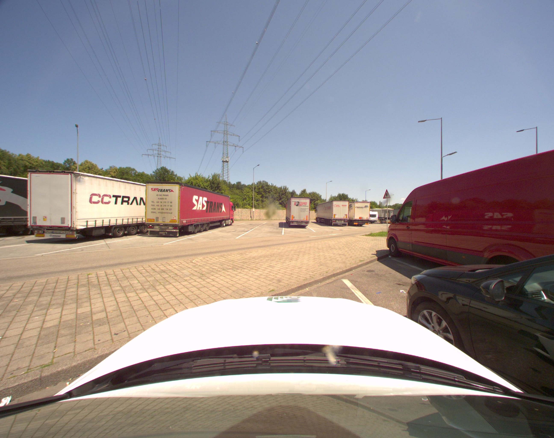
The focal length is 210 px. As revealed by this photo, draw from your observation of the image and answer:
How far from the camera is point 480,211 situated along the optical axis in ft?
13.8

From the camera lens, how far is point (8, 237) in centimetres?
1353

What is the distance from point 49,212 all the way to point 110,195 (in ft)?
9.71

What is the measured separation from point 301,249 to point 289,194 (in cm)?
5536

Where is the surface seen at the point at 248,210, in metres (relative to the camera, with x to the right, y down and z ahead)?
(-7.63, -1.72, 48.39)

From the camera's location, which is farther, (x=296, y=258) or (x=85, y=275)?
(x=296, y=258)

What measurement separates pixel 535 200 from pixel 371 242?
28.1ft

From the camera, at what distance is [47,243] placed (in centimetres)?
1175

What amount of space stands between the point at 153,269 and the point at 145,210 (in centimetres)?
1415

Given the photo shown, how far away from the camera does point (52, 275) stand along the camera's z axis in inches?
210

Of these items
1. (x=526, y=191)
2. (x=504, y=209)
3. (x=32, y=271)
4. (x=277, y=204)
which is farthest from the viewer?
(x=277, y=204)

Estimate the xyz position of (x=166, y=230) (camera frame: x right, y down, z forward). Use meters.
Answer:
(-8.38, 0.92, 15.18)

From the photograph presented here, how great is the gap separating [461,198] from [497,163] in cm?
99

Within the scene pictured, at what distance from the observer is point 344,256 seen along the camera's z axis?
746 cm

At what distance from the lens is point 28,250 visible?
982cm

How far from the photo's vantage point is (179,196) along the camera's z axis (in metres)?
14.9

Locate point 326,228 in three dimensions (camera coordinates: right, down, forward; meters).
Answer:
(5.93, 1.42, 27.12)

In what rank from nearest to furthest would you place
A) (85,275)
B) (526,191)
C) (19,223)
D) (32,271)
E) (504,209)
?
1. (526,191)
2. (504,209)
3. (85,275)
4. (32,271)
5. (19,223)

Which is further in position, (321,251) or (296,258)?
(321,251)

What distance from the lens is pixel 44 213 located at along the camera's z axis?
453 inches

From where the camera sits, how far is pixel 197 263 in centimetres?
638

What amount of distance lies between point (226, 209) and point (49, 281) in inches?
899

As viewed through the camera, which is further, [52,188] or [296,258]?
[52,188]
